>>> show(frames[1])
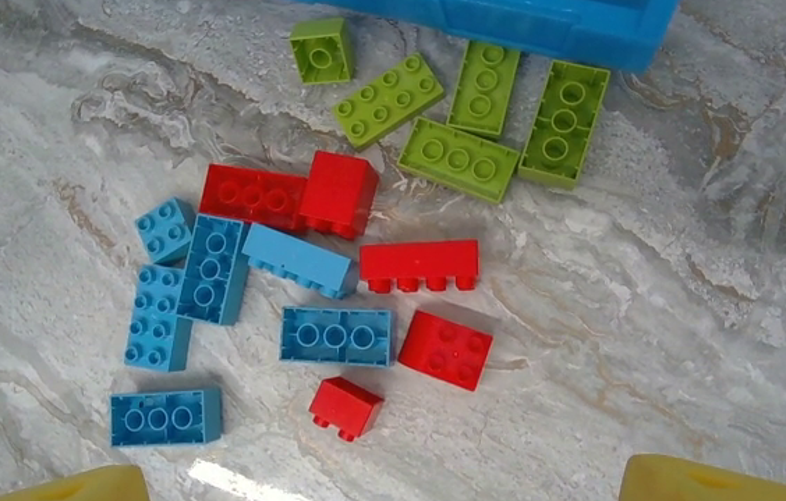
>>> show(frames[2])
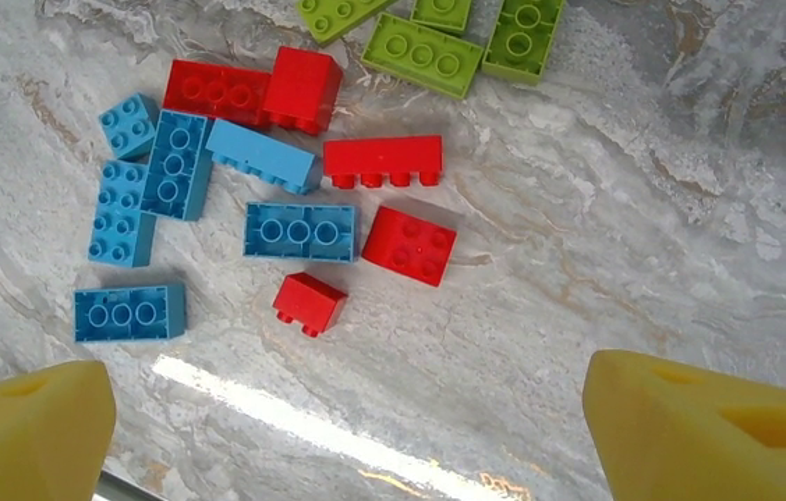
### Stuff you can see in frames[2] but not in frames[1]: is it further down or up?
down

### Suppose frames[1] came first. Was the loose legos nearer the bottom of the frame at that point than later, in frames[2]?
yes

